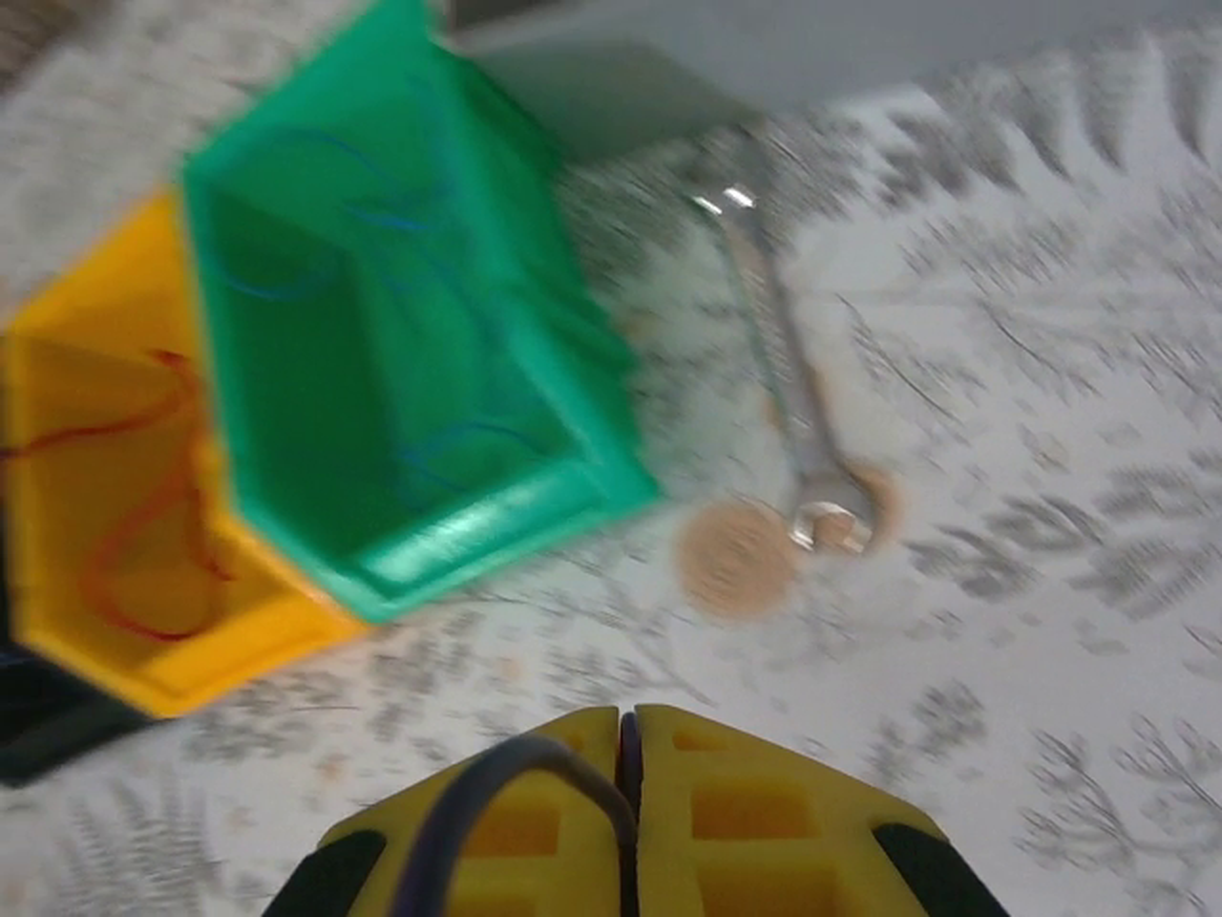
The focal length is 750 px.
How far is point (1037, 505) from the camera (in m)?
0.20
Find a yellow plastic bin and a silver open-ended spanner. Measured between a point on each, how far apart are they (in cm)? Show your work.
Yellow plastic bin: pixel (149, 593), depth ≈ 31.6 cm
Silver open-ended spanner: pixel (829, 495), depth ≈ 22.6 cm
Offset across the image ≈ 26.8 cm
Depth offset = 31.6 − 22.6 = 9.0 cm
Distance = √(offset across the image² + depth offset²) = √(26.8² + 9.0²) = 28.3 cm
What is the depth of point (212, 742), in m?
0.34
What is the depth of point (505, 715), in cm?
27.3
